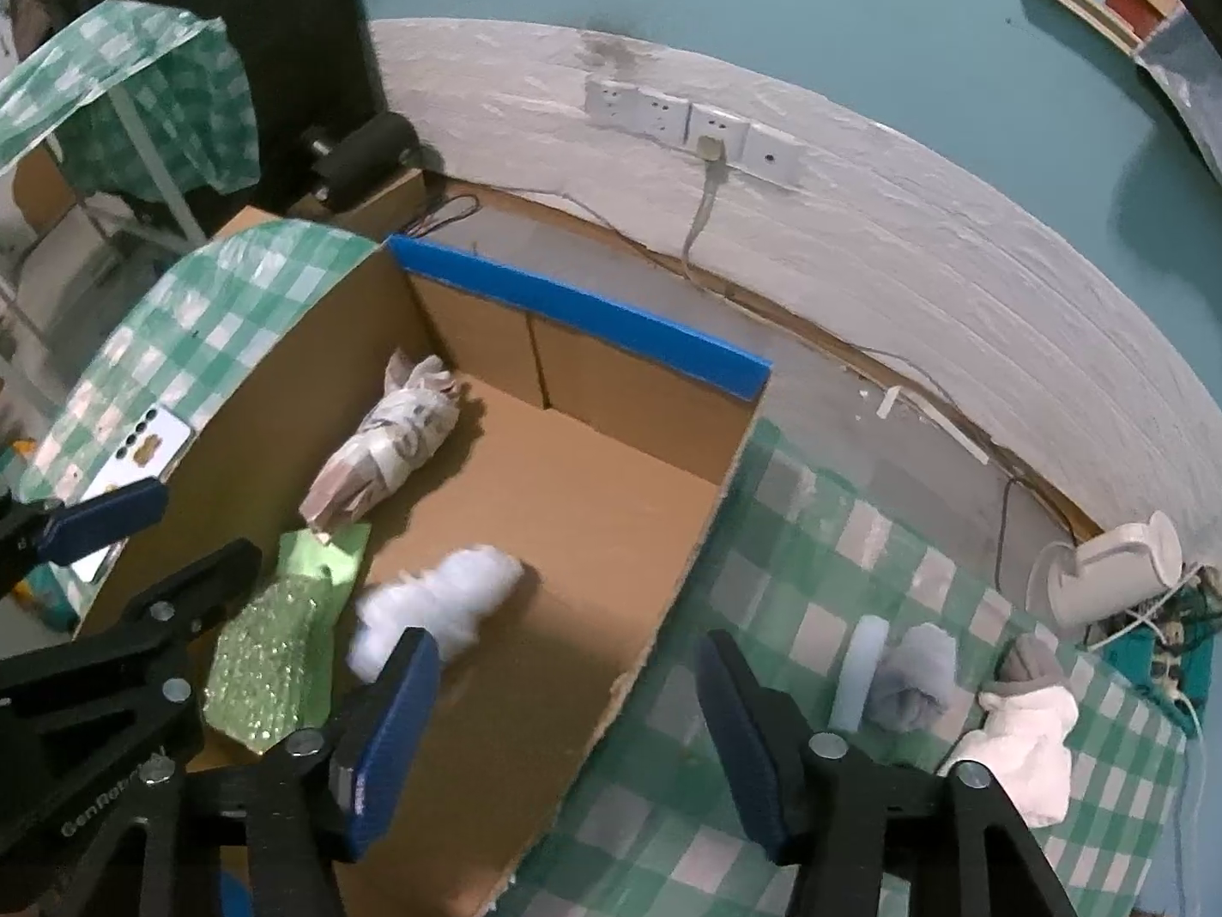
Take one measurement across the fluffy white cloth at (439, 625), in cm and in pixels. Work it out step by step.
Actual size ≈ 4.2 cm
Endpoints: (418, 576), (453, 658)
Size in pixels = √((453 − 418)² + (658 − 576)²) = 89 px
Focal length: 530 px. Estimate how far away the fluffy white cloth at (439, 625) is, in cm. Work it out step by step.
Depth = focal length × actual size ÷ size in pixels = 530 × 4.2 ÷ 89 = 25.0 cm
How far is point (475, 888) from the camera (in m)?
0.219
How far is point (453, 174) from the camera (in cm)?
93.7
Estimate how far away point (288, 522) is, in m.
0.292
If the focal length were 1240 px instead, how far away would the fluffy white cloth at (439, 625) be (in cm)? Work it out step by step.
Depth = focal length × actual size ÷ size in pixels = 1240 × 4.2 ÷ 89 = 58.5 cm
